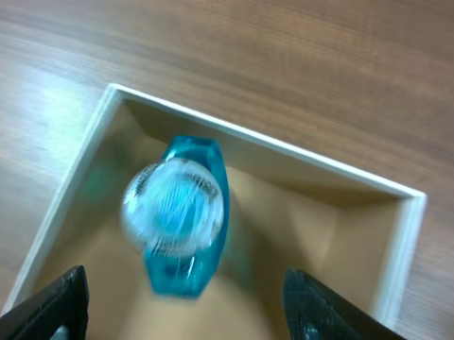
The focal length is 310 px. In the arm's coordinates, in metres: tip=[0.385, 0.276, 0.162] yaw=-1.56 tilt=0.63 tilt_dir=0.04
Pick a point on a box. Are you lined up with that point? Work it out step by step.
Box: pixel (324, 220)
Where the gripper would land if it went straight down: (194, 269)
Error right in the image ≈ 0.107 m
Error up in the image ≈ 0.026 m
Image right, in the arm's axes = (cos(yaw), sin(yaw)) = (cos(-1.56), sin(-1.56)) = (0.011, -1.000)
Image up, in the arm's axes = (-sin(yaw), cos(yaw)) = (1.000, 0.011)
Move = error right · image right + error up · image up = 0.107 · (0.011, -1.000) + 0.026 · (1.000, 0.011) = (0.027, -0.107) m
Goal = tip + move = (0.385, 0.276) + (0.027, -0.107) = (0.412, 0.169) m
Length of the move = √(0.027² + (-0.107)²) = 0.110 m
Lined up (within 0.02 m)? 0.110 ≥ 0.02, so no
